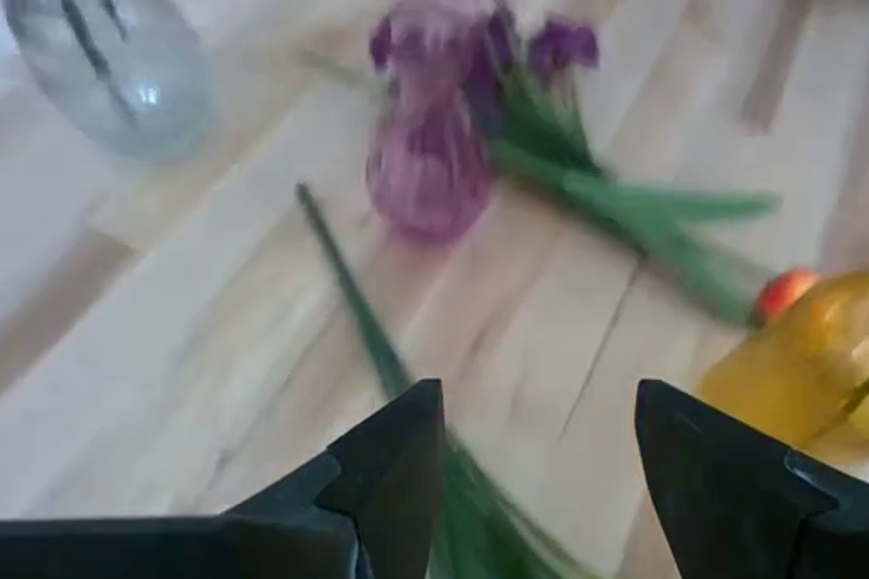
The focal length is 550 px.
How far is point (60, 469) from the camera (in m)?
0.222
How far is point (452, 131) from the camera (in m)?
0.226
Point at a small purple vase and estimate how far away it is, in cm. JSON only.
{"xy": [428, 172], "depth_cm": 23.9}
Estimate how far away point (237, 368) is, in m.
0.249
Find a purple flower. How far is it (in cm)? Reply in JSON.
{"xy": [564, 41], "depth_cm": 34.1}
